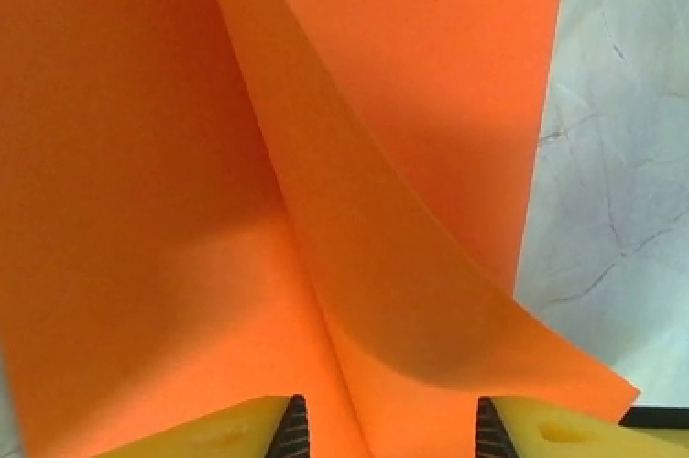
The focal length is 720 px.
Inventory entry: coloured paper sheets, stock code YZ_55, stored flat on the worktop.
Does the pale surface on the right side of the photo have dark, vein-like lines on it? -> Yes, it has dark, vein-like lines.
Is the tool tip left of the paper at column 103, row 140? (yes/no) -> no
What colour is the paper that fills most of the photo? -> The paper is orange.
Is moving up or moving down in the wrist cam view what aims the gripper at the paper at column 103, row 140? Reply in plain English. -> To aim directly at the paper at column 103, row 140, the end effector must shift, in its own camera frame, up.
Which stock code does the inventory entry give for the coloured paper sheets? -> YZ_55
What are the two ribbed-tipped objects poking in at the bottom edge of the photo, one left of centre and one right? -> gripper fingers
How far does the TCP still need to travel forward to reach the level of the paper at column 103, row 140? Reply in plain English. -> Projected onto the approach axis, the distance from the fingertips to the paper at column 103, row 140 comes to 8 mm.
